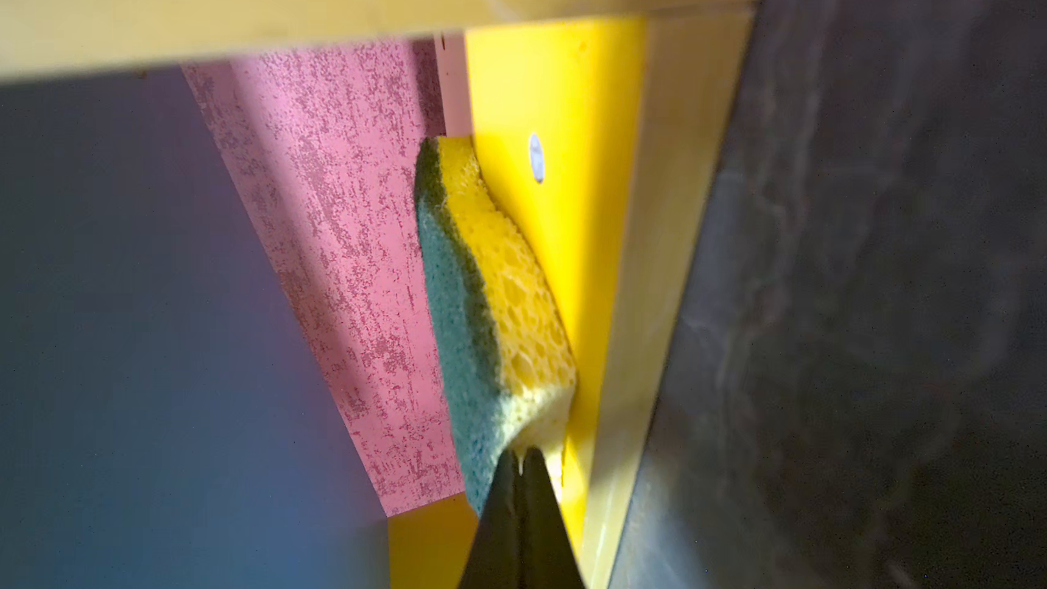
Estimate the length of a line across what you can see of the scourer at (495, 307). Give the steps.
Physical size: about 9.3 cm
Edges: (463, 137), (523, 450)
Size in the image = sqrt((523 - 463)^2 + (450 - 137)^2) = 319 px
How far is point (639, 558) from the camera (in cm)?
10.5
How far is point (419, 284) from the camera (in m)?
0.483
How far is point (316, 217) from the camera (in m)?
0.401
